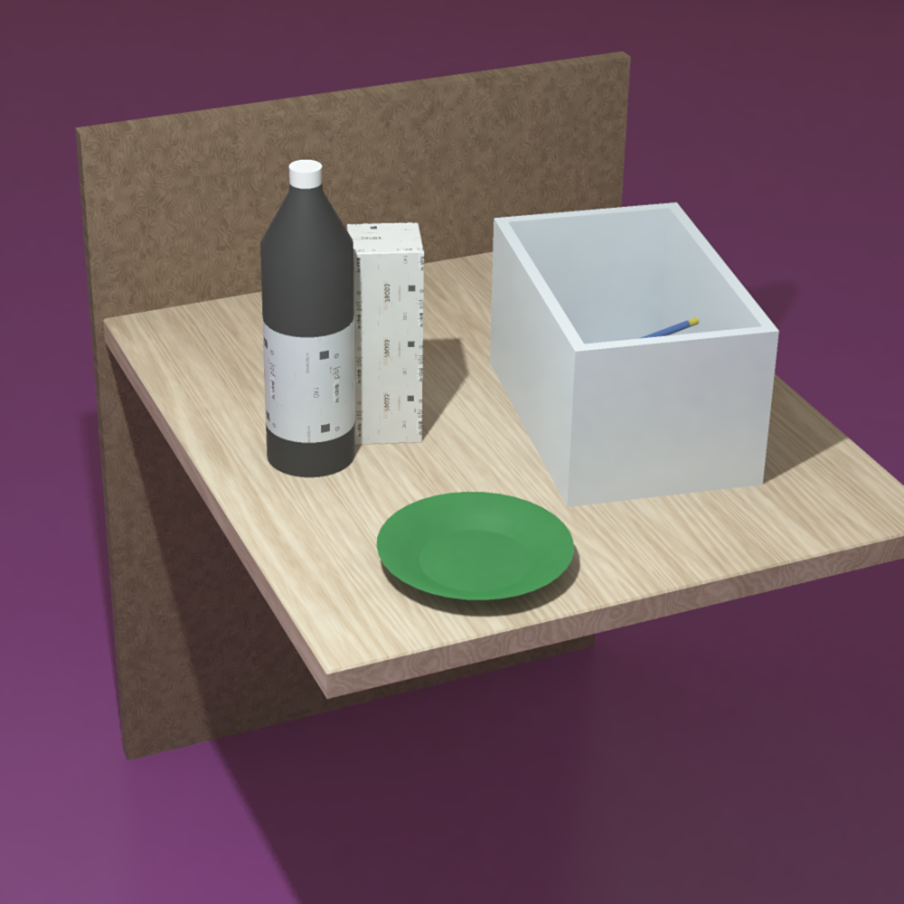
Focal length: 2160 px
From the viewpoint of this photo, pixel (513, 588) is 1.9 metres away.
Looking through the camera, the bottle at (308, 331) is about 2.0 metres away.
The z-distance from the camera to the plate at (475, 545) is 2.0 metres.
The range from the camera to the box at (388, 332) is 2.1 metres.
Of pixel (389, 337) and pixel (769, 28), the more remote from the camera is pixel (769, 28).
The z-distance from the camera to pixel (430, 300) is 2.5 metres.
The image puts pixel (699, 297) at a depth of 2.2 metres.
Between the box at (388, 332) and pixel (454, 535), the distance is 0.2 metres.
